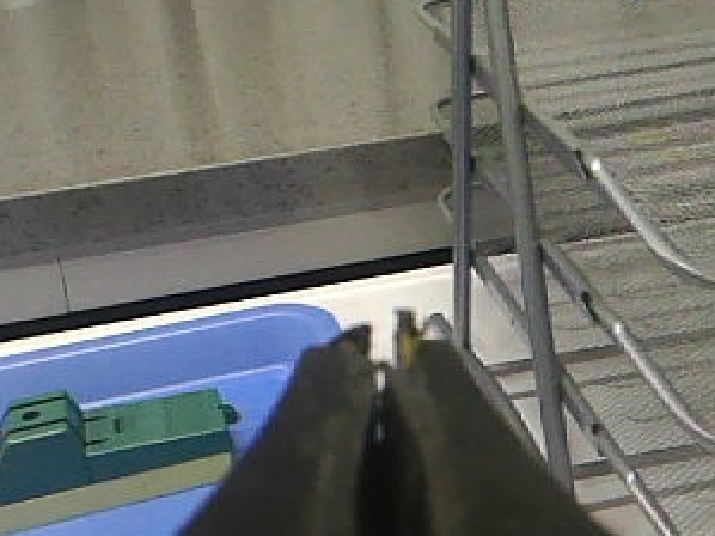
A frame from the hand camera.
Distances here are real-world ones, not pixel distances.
The vector from pixel (697, 104) to pixel (199, 474) has a length of 12 in.
From the lens, pixel (438, 235) is about 30 in away.
The picture puts pixel (199, 474) at a depth of 23 in.
Checking pixel (22, 305) against pixel (142, 458), the one with less depth is pixel (142, 458).
From pixel (142, 458) to pixel (22, 305) it is 8 in.
The direct distance between pixel (202, 154) and pixel (524, 257) works out to 12 in.
Looking through the camera, pixel (697, 104) is about 22 in away.
